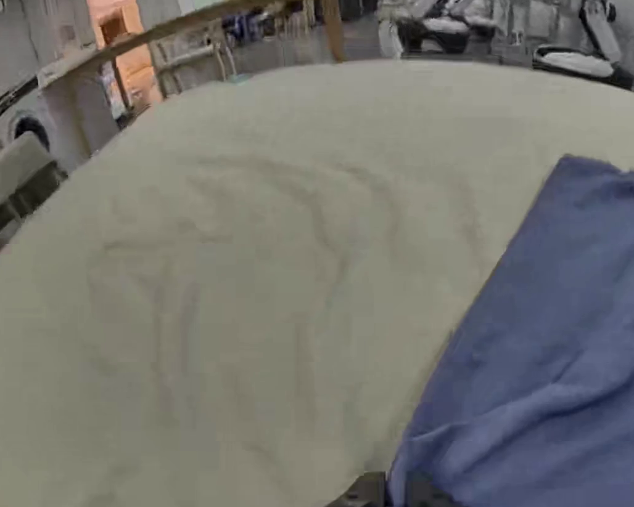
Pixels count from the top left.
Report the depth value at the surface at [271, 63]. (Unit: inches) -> 156 inches, roughly.
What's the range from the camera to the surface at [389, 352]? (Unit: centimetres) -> I'd estimate 19 centimetres.
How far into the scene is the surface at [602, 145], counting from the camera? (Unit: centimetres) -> Estimated at 38 centimetres.
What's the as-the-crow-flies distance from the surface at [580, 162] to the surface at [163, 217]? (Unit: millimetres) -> About 466 millimetres.
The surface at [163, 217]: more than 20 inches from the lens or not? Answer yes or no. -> No.
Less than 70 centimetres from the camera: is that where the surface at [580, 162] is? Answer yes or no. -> Yes.
